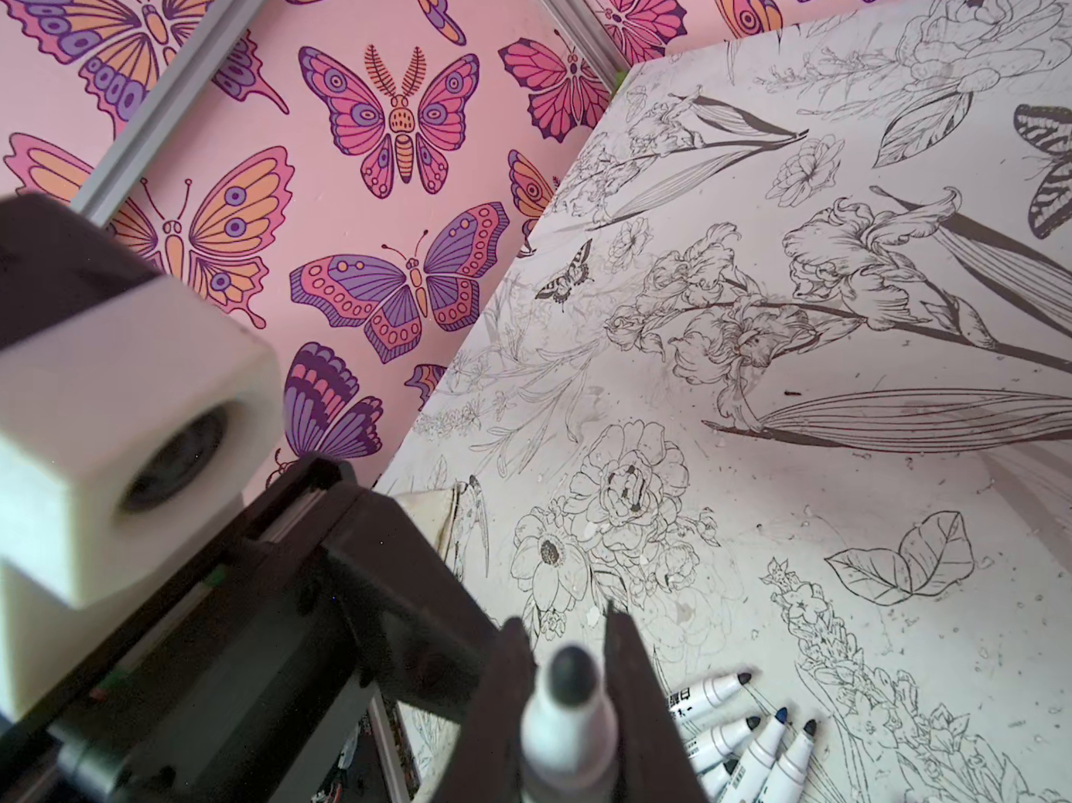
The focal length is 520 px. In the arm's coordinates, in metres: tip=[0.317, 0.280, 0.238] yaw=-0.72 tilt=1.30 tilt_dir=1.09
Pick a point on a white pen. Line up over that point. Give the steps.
White pen: pixel (568, 733)
Going straight down, the gripper lands at: (568, 649)
Error right in the image: about 0.020 m
Error up in the image: about -0.017 m
Image right, in the arm's axes = (cos(yaw), sin(yaw)) = (cos(-0.72), sin(-0.72)) = (0.752, -0.659)
Image up, in the arm's axes = (-sin(yaw), cos(yaw)) = (0.659, 0.752)
Move = error right * image right + error up * image up = 0.020 * (0.752, -0.659) + (-0.017) * (0.659, 0.752) = (0.004, -0.026) m
Goal = tip + move = (0.317, 0.280) + (0.004, -0.026) = (0.321, 0.254) m
Length of the move = sqrt(0.004^2 + (-0.026)^2) = 0.026 m
Lined up before the move (within 0.02 m)? 0.026 >= 0.02, so no
